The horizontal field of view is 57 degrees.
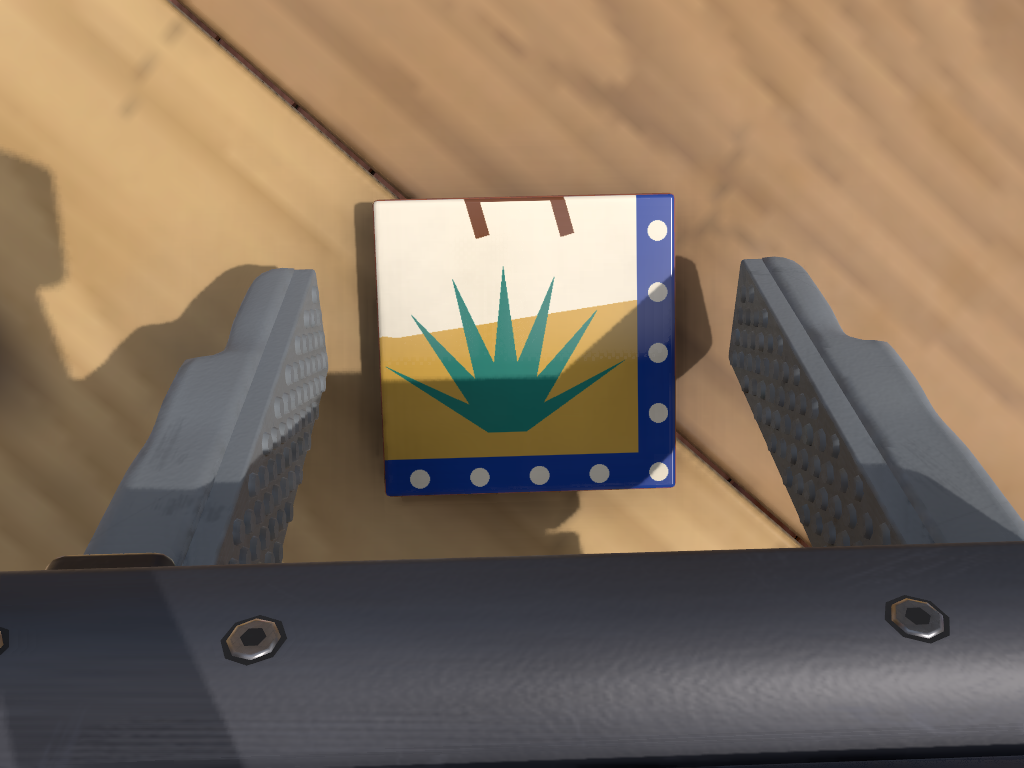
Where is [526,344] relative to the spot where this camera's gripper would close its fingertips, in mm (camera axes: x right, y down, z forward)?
(0, 5, 9)

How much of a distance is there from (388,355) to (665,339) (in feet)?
0.168

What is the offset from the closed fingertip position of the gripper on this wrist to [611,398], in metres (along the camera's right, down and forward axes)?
(0.016, 0.015, 0.011)

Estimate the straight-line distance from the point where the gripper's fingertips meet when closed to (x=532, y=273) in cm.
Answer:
1.1

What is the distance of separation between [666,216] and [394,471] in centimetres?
6.9

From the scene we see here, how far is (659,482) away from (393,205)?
7.1cm

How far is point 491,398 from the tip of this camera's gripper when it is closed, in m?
0.019

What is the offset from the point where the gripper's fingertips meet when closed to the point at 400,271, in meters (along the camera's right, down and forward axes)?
(-0.023, -0.008, 0.007)

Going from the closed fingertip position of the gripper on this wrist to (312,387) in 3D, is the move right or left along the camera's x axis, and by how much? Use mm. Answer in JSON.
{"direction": "left", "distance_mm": 35}

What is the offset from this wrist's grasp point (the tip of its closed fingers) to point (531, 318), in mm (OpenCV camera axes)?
(1, 0, 9)

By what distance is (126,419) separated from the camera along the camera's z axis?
184 millimetres

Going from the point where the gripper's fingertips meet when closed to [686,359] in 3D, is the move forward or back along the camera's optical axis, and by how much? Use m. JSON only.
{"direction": "forward", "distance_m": 0.023}

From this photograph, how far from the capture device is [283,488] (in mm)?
127

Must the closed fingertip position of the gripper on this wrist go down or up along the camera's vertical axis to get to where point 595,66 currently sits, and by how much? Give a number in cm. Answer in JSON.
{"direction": "up", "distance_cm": 4.8}

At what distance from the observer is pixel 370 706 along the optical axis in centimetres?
6.5

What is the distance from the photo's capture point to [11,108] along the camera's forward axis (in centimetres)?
17.6

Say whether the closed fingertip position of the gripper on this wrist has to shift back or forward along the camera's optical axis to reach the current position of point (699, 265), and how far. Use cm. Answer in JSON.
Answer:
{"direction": "forward", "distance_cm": 2.0}

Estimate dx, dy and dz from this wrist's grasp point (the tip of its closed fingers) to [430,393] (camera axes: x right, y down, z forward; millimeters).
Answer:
(-18, 14, 10)

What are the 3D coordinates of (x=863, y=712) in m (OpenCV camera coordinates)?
(0.024, 0.023, 0.064)

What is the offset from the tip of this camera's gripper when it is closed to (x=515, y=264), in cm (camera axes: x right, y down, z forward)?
(-0.2, -1.0, 0.7)
